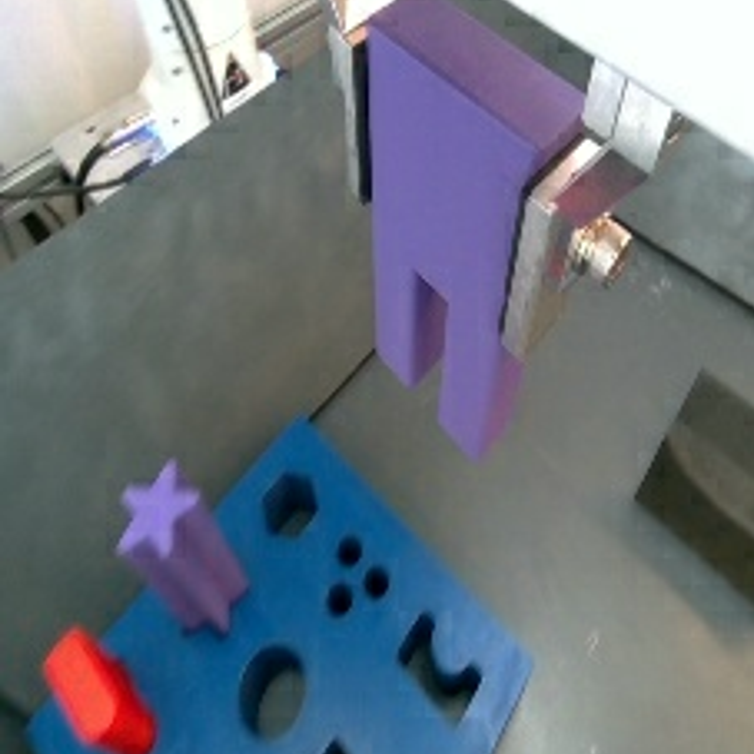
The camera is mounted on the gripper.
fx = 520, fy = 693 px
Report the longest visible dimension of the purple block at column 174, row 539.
About 99 mm, I think.
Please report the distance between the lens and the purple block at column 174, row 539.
About 279 mm from the camera.
